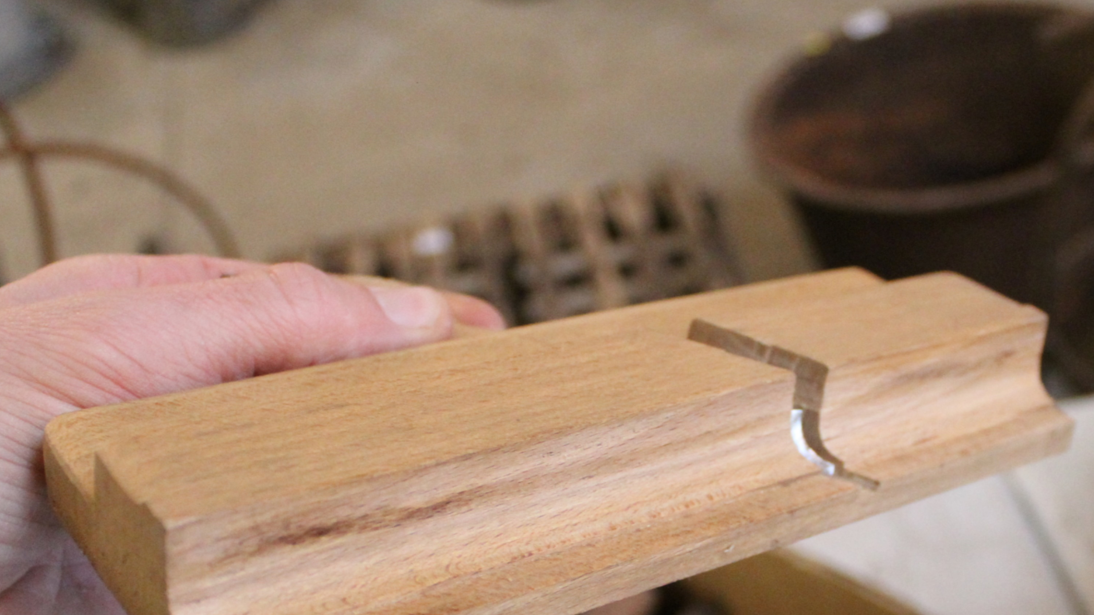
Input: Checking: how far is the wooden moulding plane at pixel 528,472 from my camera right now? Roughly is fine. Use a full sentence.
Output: The camera is separated from the wooden moulding plane at pixel 528,472 by 34 cm.
